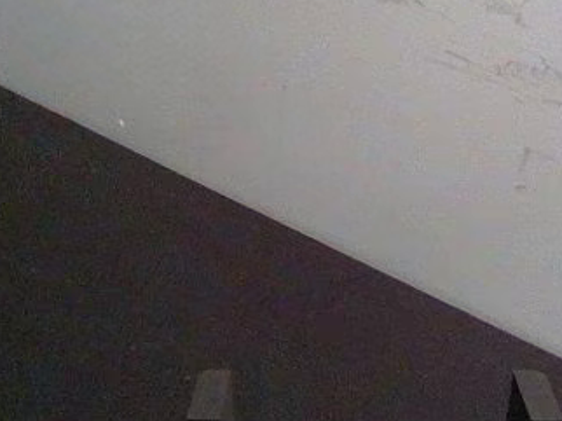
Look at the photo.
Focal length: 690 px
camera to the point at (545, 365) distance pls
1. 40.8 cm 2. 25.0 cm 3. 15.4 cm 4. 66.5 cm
1
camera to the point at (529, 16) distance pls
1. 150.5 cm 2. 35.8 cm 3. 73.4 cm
2
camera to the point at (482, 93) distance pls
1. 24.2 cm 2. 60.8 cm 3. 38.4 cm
3
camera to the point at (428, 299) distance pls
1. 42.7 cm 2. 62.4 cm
1
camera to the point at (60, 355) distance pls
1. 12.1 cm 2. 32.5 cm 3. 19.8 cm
2
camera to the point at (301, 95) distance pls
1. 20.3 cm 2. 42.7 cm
2
